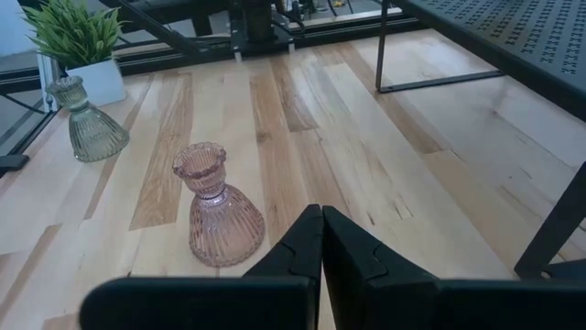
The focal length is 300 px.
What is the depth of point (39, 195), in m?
0.33
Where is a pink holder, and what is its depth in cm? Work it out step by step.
Location: (218, 206)
Endpoints: (206, 142), (234, 265)
Span in pixels = √((234 - 206)² + (265 - 142)²) = 126 px
Actual span ≈ 10.2 cm
Distance from the camera = focal length × actual span / span in pixels = 300 × 10.2 / 126 = 24.3 cm
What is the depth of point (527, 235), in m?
0.24
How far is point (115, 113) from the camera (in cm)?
46.1
